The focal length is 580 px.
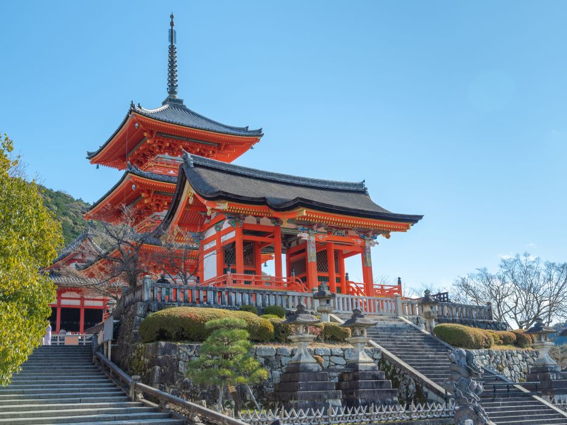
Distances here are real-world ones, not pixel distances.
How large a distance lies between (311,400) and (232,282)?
861cm

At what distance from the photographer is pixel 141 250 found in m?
28.4

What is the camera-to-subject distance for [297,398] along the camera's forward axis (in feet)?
45.5

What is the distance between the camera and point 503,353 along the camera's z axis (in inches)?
878

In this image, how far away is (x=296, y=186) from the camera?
1163 inches

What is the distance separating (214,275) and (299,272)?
4920mm

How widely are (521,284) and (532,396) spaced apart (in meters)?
21.3

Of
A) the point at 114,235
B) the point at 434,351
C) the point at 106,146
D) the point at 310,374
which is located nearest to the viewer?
the point at 310,374

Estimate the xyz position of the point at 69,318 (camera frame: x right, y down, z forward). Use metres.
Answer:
(-12.63, 6.30, 34.33)

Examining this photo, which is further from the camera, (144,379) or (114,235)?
(114,235)

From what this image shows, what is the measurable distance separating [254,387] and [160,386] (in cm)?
254

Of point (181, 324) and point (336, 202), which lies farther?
point (336, 202)

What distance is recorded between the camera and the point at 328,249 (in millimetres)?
26492

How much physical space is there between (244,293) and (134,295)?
350cm

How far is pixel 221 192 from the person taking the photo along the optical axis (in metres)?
21.8

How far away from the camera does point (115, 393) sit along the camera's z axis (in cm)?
1550

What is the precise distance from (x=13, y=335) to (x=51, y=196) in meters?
64.7

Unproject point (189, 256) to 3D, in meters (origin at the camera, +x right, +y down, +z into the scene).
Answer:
(-4.48, 2.11, 27.76)

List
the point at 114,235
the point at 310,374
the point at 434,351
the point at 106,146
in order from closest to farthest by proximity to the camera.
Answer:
1. the point at 310,374
2. the point at 434,351
3. the point at 114,235
4. the point at 106,146

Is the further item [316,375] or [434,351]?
[434,351]

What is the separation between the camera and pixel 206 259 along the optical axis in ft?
83.3

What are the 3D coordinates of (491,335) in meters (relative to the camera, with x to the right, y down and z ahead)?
(8.04, 4.76, 22.55)

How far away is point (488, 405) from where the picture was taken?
55.4 feet
